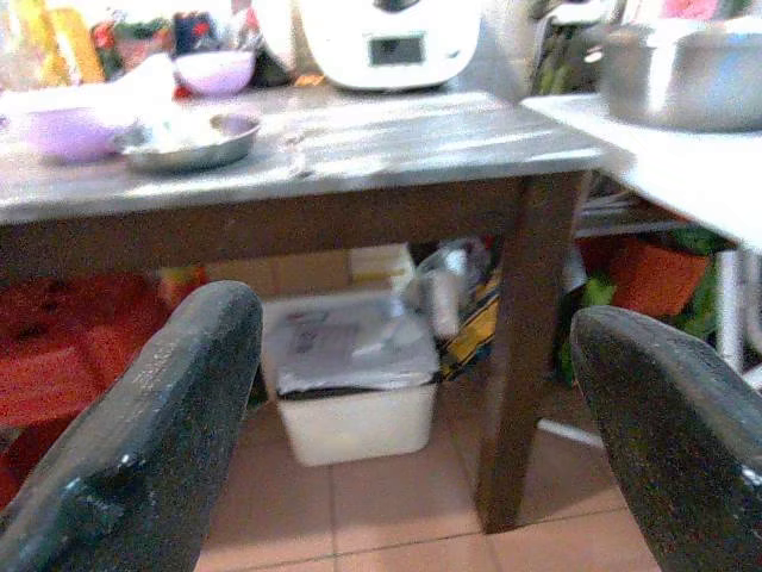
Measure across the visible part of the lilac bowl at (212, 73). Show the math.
Real size ≈ 13.2 cm
Edges: (176, 73), (253, 73)
Apparent size = 253 - 176 = 77 px
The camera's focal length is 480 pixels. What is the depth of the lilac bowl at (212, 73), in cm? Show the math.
Depth = focal length · real size / apparent size = 480 · 13.2 / 77 = 82.3 cm
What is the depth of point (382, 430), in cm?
100.3
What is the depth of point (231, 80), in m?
0.863
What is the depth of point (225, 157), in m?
0.491
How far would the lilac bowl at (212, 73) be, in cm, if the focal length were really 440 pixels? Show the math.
Depth = focal length · real size / apparent size = 440 · 13.2 / 77 = 75.4 cm
